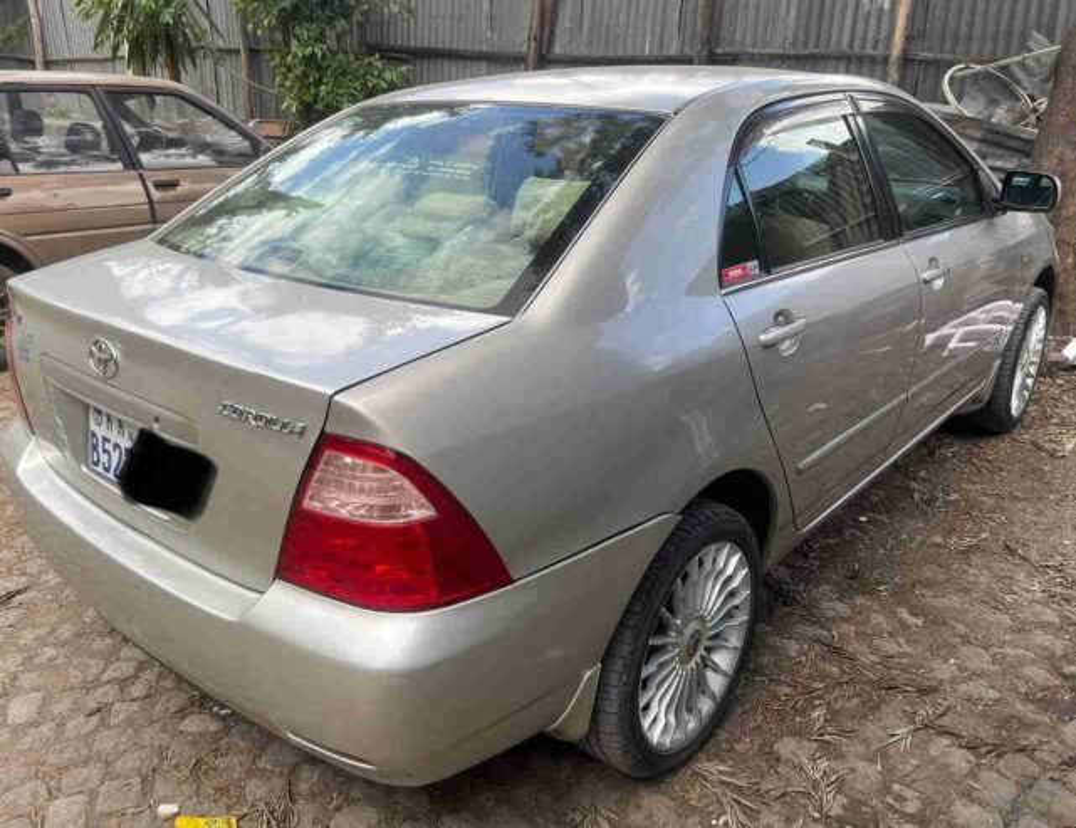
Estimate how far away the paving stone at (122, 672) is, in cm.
266.0
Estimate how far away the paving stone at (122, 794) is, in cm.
222.1
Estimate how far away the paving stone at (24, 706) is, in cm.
251.4
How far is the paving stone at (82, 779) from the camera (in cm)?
226.4
